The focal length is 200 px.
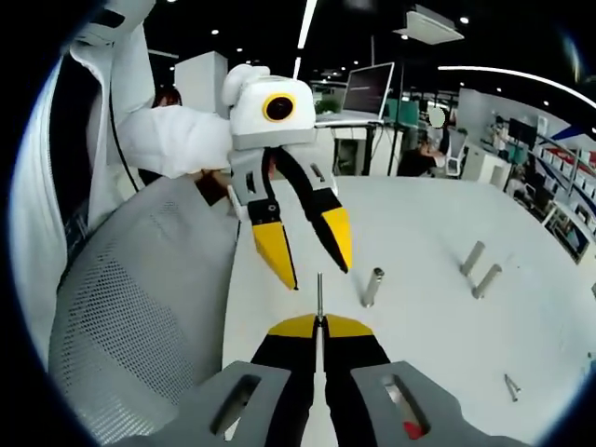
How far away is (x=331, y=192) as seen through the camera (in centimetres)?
16.1

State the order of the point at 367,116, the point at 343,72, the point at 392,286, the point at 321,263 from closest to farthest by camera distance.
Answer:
the point at 392,286 → the point at 321,263 → the point at 367,116 → the point at 343,72

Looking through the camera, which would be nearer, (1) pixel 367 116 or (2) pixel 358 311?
(2) pixel 358 311

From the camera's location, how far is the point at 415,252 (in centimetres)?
31.9

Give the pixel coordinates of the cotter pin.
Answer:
(319,293)

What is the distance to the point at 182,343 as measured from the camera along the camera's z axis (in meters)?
0.17

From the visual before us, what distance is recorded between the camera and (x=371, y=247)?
333 mm

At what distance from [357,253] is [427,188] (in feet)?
1.42

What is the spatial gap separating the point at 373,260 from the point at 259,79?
0.952 ft

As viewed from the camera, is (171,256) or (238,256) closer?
(171,256)

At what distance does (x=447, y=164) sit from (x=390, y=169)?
2.789ft

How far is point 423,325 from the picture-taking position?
205 millimetres

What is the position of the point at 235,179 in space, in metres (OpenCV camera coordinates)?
(-0.061, -0.041, 0.152)

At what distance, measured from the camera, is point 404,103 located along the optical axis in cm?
143.5

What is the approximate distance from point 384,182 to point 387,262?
0.36m

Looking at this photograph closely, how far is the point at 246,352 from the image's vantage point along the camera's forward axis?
0.602 ft

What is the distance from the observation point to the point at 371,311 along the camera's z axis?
23.0 centimetres

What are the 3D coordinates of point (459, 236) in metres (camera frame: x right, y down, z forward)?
(0.339, 0.016, 0.357)
